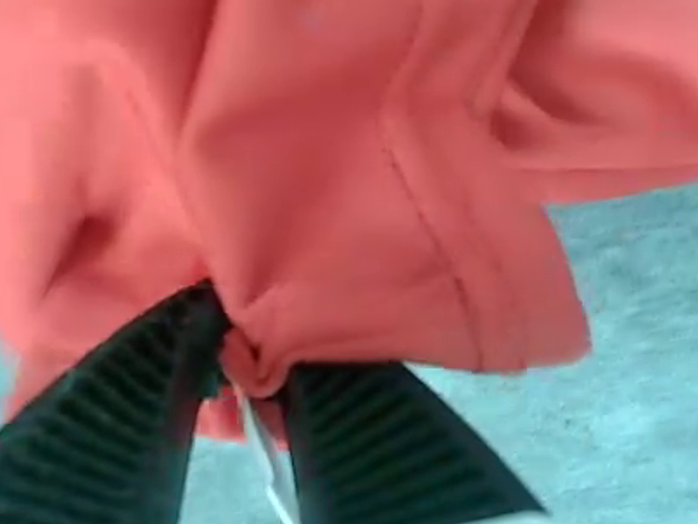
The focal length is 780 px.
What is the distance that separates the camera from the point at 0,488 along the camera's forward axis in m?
0.09

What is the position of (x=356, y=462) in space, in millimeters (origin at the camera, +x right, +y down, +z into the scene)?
(1, 23, 95)

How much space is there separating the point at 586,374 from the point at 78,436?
132 mm

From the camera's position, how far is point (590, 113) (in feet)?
0.50

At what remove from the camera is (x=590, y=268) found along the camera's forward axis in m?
0.18

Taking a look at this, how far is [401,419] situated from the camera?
0.331 ft

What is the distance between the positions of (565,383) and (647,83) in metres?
0.08

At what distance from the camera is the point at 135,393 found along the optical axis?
4.00 inches

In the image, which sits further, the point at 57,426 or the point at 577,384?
the point at 577,384

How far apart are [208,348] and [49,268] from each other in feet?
0.27

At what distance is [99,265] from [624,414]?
0.13 metres

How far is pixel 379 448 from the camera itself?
0.318ft

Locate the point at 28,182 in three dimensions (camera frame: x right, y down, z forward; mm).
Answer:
(-72, -18, 172)

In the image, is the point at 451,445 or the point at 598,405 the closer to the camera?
the point at 451,445

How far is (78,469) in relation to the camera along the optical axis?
90 millimetres

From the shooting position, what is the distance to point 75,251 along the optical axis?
18.1cm

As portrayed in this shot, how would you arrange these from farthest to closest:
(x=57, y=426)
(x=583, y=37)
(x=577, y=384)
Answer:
(x=577, y=384)
(x=583, y=37)
(x=57, y=426)
